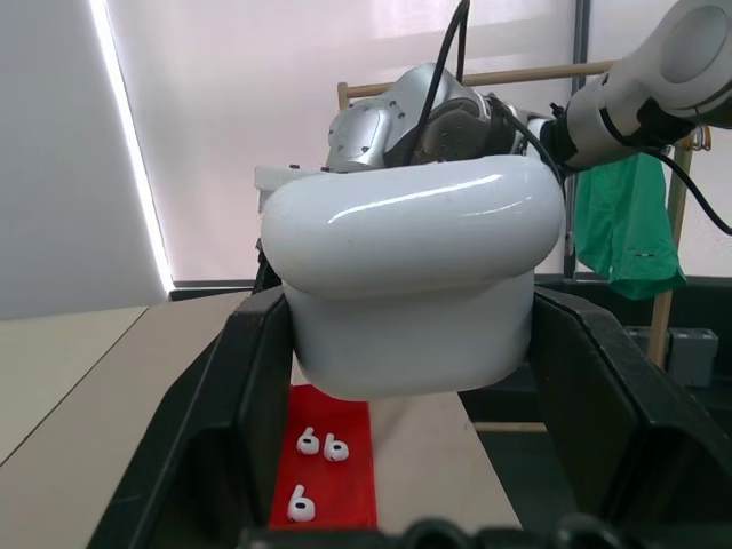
(1) What's the depth of the case at (412, 275) in this frame, in centimeters?
Solution: 7.7 centimeters.
(2) For my depth test, please say which of the point at (604, 361) and the point at (357, 376) is the farther object.
Solution: The point at (357, 376).
(3) Range to the point at (291, 533), in centimeters?
Solution: 4.8 centimeters.
(4) Tell me the distance between the camera and the point at (374, 297). In centimeters, please.
Solution: 8.7 centimeters.
(5) So how far is the point at (291, 533) from the case at (412, 275), in centimeters?
Solution: 4.3 centimeters.
(6) Depth of the point at (596, 150) from the viewer, in centimeters?
Solution: 34.4 centimeters.
(7) In this image, which is closer: the point at (125, 135) or the point at (390, 219)?
Solution: The point at (390, 219).
(8) The point at (357, 376) to the point at (374, 297), how far, in centimeters?
Solution: 1.8 centimeters.
